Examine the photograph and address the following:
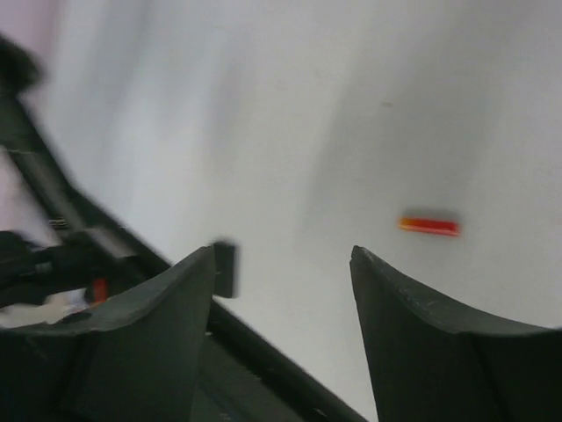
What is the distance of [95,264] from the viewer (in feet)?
1.56

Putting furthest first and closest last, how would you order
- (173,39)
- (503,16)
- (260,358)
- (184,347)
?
(173,39), (260,358), (503,16), (184,347)

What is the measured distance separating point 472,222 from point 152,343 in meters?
0.23

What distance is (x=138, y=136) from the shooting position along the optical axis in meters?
0.45

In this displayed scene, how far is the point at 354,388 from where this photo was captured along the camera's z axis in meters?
0.30

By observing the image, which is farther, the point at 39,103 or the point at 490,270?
the point at 39,103

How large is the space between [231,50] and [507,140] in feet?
0.91

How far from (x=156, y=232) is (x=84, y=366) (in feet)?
1.32

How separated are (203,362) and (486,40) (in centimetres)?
40.3

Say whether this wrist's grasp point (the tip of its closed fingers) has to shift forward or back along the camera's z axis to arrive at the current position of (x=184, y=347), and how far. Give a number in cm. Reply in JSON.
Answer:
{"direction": "back", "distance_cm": 4.3}

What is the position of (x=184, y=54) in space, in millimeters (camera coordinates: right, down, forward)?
(-118, -188, 404)

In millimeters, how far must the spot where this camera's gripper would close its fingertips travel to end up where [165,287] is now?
63

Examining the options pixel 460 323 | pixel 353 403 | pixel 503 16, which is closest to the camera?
pixel 460 323

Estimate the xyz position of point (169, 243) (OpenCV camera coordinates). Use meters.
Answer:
(-0.141, 0.036, 0.422)

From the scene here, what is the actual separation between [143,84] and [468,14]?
375 mm

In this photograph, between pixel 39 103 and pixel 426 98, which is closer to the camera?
pixel 426 98

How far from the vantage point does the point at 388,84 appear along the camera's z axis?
277 millimetres

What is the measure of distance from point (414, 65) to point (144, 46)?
350 mm

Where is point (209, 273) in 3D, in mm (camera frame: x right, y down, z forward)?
(-31, 25, 140)

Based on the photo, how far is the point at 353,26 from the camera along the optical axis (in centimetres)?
29.2

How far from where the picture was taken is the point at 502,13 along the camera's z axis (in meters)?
0.23

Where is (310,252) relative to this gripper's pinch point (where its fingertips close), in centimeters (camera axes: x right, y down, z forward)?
(2.5, 1.9, 16.8)

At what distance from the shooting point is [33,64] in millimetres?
158

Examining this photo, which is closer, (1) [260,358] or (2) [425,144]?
(2) [425,144]

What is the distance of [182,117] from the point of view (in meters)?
0.41

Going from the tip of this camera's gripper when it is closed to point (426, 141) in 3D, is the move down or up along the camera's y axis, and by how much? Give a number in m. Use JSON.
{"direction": "up", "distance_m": 0.072}

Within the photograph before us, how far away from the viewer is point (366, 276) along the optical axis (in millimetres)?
122
